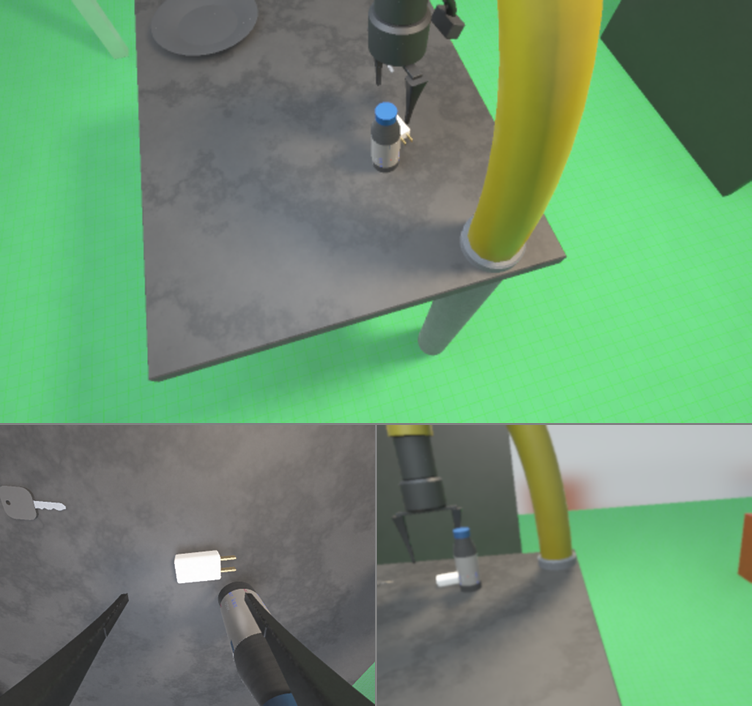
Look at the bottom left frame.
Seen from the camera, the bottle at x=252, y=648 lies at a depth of 5 in.
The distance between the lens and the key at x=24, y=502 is 6 in.
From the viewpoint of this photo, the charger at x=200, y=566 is 6 in away.
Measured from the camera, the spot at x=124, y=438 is 5 in away.
